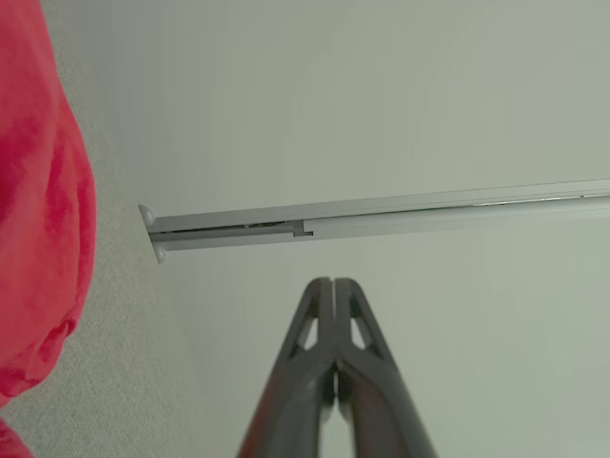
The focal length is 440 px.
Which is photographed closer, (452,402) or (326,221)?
(326,221)

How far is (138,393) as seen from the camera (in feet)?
1.10

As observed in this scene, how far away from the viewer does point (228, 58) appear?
64.8 centimetres

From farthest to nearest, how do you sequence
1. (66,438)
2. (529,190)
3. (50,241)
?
(529,190)
(66,438)
(50,241)

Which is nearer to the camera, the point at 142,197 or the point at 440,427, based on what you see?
the point at 142,197

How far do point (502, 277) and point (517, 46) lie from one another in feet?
1.36

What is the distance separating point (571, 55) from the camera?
2.090 feet

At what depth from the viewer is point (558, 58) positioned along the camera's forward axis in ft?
2.10

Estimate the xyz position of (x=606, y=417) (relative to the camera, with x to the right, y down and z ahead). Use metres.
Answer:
(0.764, 0.475, 1.006)

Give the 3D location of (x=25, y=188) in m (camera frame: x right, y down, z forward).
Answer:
(-0.077, -0.011, 0.127)

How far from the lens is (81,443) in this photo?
0.25 metres

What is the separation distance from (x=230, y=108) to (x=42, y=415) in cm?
53.1

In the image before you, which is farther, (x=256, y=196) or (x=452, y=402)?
(x=452, y=402)

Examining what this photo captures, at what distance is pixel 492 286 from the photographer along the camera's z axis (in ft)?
2.72

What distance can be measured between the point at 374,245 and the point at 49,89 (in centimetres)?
69.1

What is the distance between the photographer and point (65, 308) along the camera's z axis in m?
0.17

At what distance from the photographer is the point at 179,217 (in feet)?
2.52

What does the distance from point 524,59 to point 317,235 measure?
0.43m

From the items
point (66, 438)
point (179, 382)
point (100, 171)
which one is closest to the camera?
point (66, 438)

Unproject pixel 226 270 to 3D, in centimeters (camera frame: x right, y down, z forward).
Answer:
(-14.1, 7.8, 81.8)

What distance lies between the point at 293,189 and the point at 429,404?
2.014 feet

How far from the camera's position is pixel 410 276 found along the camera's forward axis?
0.82 metres

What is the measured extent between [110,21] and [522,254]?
2.515 feet
